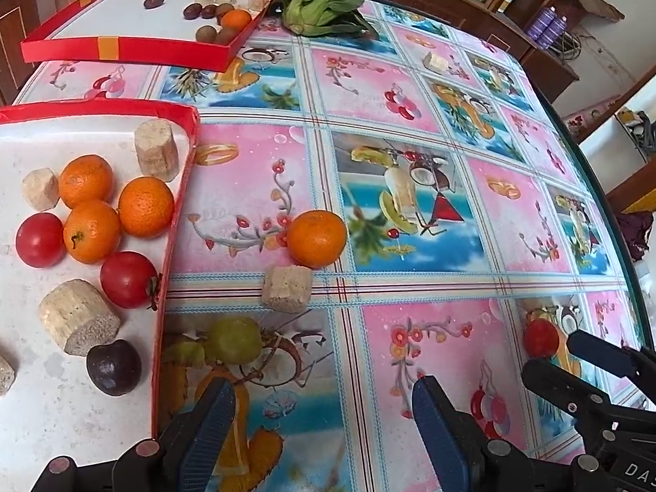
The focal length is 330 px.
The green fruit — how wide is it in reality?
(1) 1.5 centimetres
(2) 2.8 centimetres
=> 2
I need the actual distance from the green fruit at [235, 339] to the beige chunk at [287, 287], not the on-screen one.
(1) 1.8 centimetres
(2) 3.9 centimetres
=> 2
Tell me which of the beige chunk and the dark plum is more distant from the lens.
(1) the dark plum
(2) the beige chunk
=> 2
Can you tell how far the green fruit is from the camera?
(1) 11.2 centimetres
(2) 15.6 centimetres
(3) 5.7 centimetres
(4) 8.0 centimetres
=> 2
